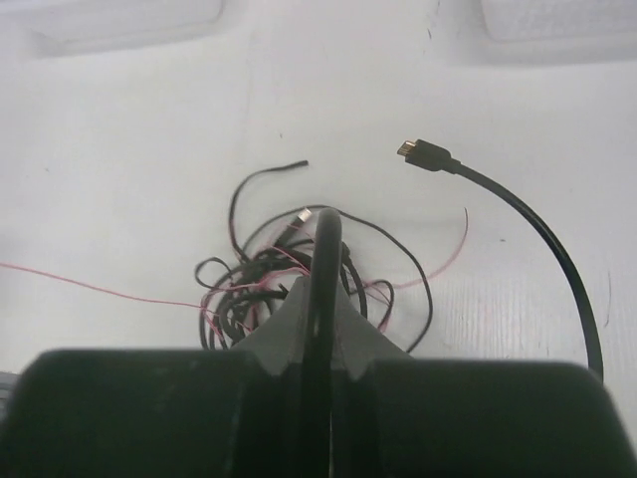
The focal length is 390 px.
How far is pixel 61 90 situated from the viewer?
558 millimetres

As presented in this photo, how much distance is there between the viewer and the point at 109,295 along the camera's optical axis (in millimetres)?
464

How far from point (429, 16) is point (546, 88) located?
151mm

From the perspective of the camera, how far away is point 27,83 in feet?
1.905

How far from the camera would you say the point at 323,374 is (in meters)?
0.092

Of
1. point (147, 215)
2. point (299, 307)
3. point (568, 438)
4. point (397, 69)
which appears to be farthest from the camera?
point (147, 215)

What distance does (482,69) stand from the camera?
401 mm

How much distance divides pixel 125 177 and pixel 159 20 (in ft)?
0.661

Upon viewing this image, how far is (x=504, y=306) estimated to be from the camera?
35.0cm

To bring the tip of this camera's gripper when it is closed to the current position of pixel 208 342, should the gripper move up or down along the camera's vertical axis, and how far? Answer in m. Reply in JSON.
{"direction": "down", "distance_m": 0.088}

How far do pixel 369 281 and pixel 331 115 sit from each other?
19.2 cm

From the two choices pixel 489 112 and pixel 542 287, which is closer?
pixel 542 287

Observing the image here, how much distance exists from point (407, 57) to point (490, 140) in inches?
5.24

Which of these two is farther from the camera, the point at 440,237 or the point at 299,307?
the point at 440,237

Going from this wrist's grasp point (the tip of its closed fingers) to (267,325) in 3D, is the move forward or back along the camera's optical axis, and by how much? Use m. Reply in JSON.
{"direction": "back", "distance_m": 0.053}

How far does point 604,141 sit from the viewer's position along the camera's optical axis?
35.6 centimetres

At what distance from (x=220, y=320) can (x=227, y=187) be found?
15.1 cm

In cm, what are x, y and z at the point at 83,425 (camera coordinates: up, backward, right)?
(-1.4, -3.0, -1.9)

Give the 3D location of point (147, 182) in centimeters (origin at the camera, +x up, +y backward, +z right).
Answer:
(7.7, -48.3, -21.5)

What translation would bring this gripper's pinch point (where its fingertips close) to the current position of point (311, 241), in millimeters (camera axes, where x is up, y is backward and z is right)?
(20, -261, -8)

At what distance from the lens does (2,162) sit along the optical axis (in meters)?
0.559

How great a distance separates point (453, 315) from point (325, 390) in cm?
29.8

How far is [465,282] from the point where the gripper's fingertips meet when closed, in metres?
0.255

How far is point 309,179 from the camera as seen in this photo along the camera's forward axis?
426 millimetres

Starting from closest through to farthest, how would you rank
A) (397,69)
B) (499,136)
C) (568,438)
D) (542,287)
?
(568,438)
(542,287)
(499,136)
(397,69)

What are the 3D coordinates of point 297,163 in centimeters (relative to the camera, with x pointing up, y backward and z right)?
(9.0, -43.4, -2.5)

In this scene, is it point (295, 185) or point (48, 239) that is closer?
point (295, 185)
